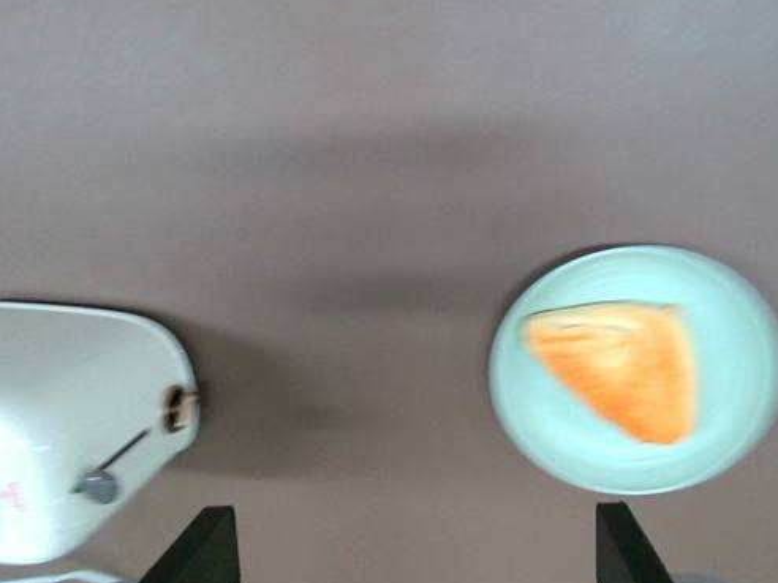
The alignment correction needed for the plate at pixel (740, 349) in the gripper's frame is 0.210 metres right and 0.025 metres down.
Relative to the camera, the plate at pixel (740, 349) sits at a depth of 0.437 metres.
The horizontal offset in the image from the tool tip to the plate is 0.210 metres right.
